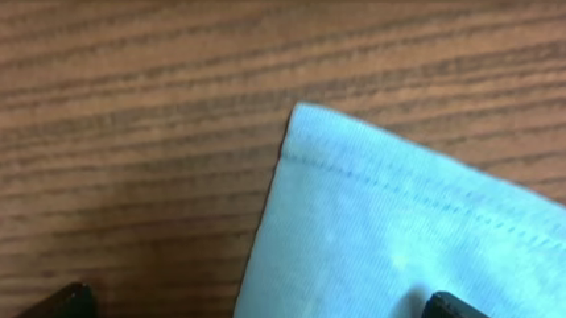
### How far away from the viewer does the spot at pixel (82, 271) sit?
Around 10.3 cm.

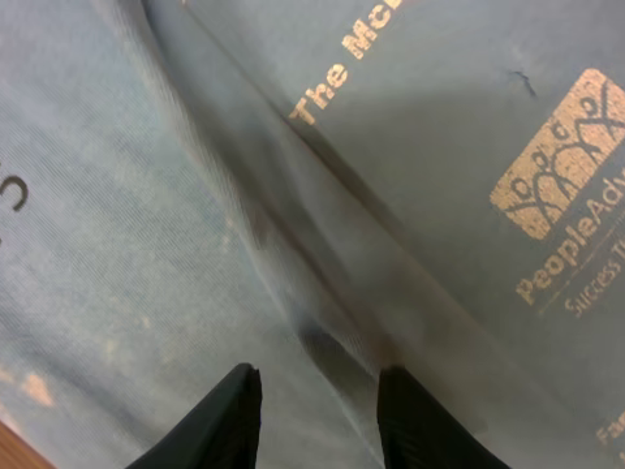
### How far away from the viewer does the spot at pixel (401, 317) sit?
Around 11.4 cm.

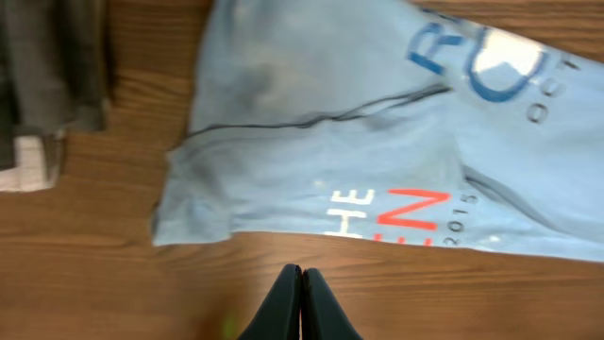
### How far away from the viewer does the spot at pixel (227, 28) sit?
Around 19.3 cm.

